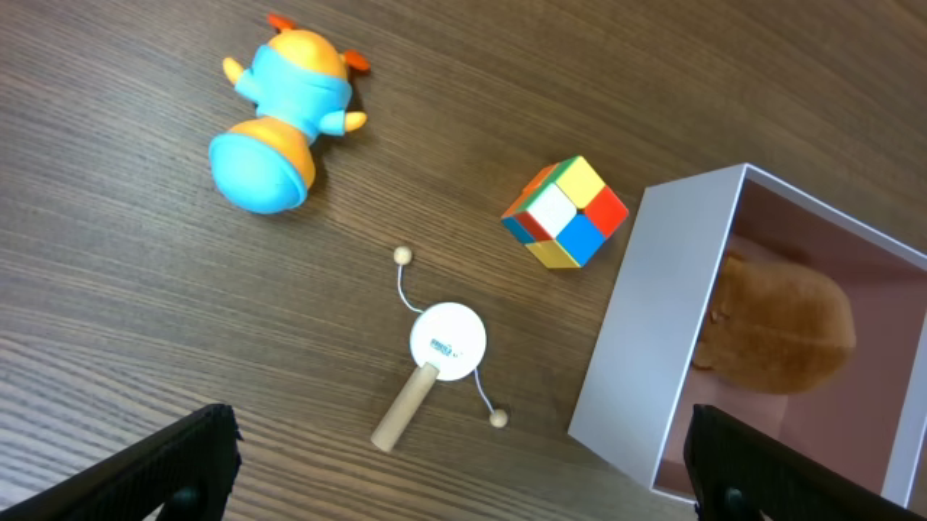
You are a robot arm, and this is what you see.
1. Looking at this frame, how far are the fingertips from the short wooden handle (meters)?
The fingertips are 0.205 metres from the short wooden handle.
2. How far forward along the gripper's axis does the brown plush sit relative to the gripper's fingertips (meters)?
The brown plush: 0.174 metres.
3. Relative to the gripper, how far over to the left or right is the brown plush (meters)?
My estimate is 0.199 metres right.
